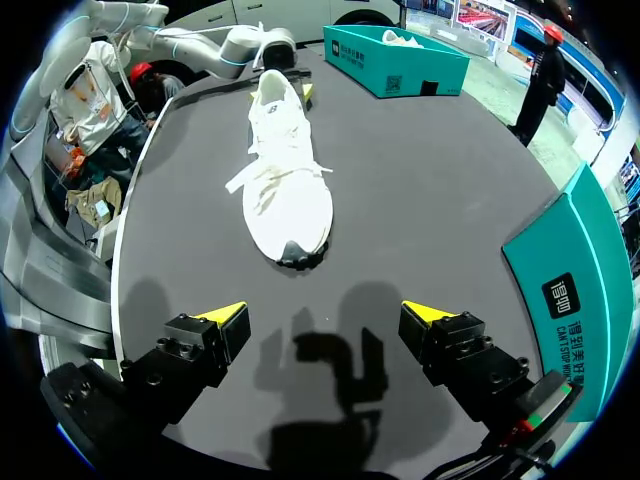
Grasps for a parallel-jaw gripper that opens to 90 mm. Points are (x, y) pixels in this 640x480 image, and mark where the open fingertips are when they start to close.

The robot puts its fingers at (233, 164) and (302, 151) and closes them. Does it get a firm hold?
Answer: No

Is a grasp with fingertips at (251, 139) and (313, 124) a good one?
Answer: Yes

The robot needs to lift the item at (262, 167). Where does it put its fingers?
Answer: [[246, 161], [316, 143]]

